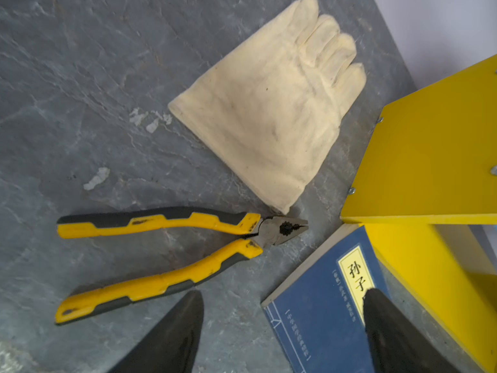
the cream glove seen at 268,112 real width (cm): 13.6
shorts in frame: no
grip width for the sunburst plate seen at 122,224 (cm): no sunburst plate visible
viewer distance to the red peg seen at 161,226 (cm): red peg not visible
